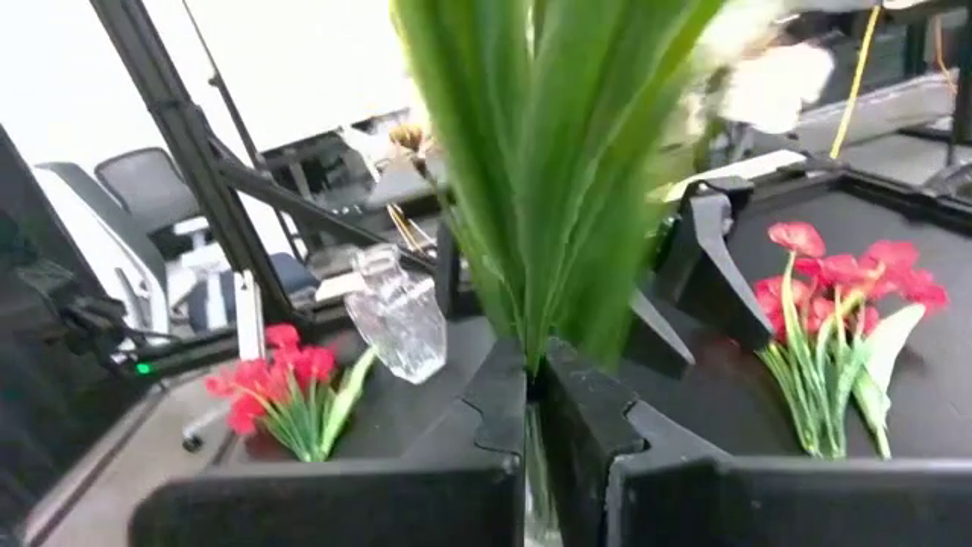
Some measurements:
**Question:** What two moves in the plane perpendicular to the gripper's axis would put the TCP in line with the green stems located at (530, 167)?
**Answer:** Left by 0.3 centimetres, up by 4.0 centimetres.

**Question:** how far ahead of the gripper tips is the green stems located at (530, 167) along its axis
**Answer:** 0.9 centimetres.

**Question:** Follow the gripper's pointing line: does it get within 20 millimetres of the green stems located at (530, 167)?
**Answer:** No.

